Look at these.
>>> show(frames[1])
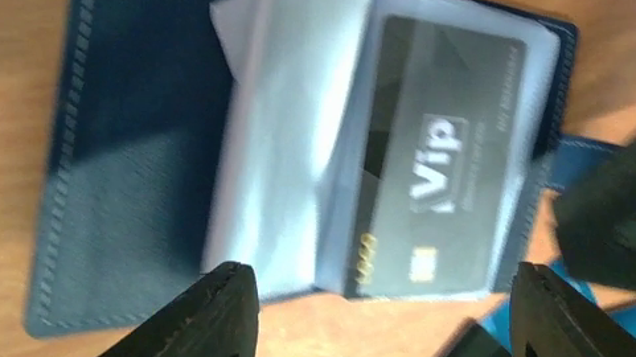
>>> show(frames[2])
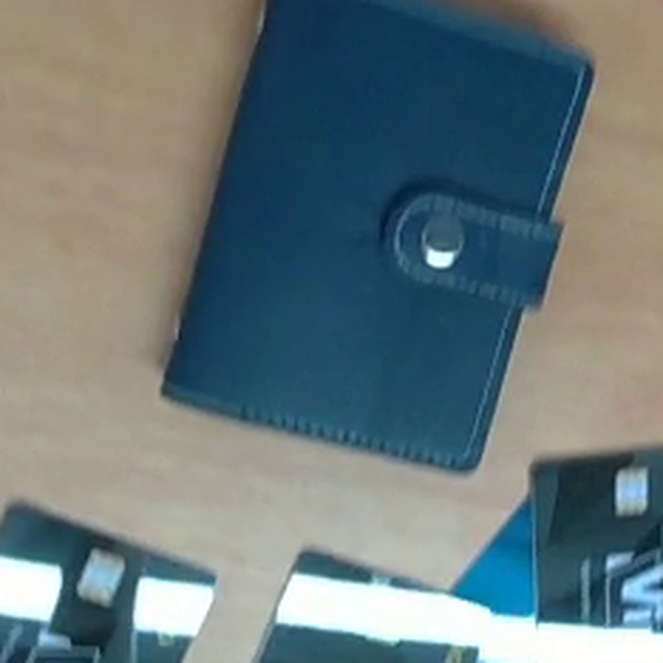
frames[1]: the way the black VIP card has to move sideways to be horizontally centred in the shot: left.
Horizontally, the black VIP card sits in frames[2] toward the left.
